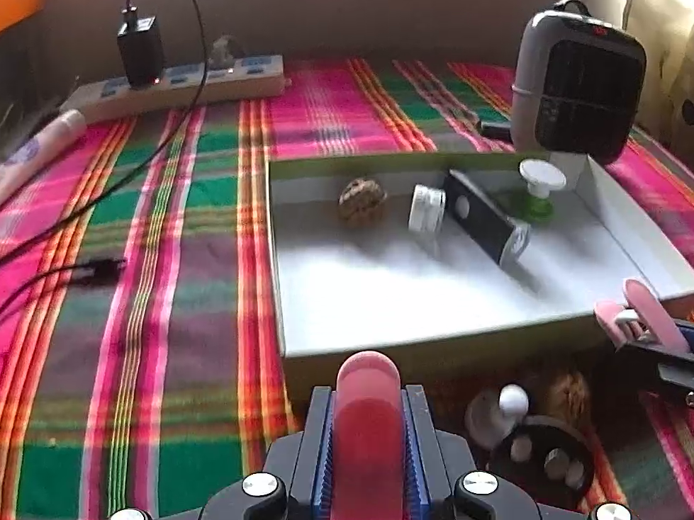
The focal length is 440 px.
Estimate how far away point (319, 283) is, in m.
0.23
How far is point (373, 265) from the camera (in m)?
0.24
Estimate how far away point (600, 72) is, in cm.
28.7
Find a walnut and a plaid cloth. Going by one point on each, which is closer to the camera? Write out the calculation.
Walnut: pixel (364, 198), depth ≈ 25.0 cm
Plaid cloth: pixel (144, 390), depth ≈ 18.1 cm
Comparison: 18.1 < 25.0
Closer to the camera: plaid cloth
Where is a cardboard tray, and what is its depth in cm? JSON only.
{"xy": [446, 313], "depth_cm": 22.4}
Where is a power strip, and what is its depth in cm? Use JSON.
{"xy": [258, 76], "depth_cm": 39.9}
